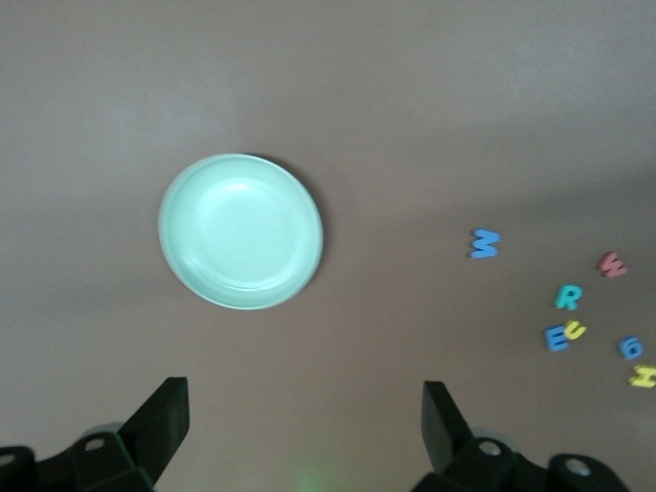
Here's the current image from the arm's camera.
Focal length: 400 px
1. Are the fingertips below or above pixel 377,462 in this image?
above
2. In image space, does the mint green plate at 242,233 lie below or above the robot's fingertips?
above
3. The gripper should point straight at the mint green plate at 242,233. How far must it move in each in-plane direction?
left: 0.105m / up: 0.053m
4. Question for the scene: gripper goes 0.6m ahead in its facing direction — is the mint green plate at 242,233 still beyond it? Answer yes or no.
no
